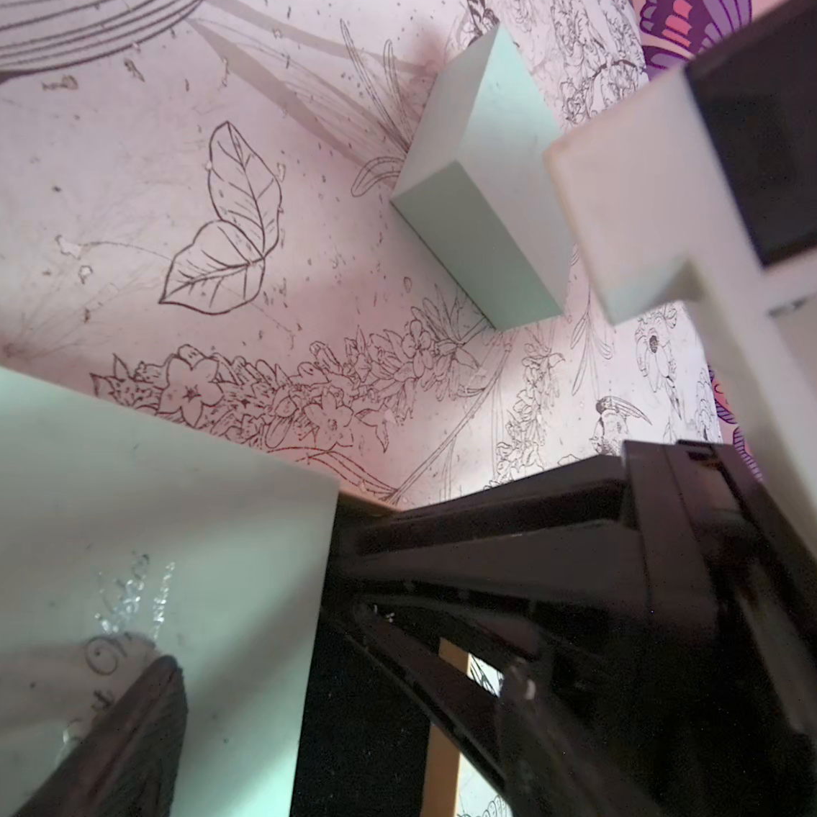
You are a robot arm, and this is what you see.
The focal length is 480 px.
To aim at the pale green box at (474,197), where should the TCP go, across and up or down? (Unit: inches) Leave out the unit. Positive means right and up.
(2.1, 2.9)

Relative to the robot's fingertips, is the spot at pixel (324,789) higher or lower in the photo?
lower

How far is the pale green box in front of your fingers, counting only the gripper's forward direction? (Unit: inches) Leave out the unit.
5.9

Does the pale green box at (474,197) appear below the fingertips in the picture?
no

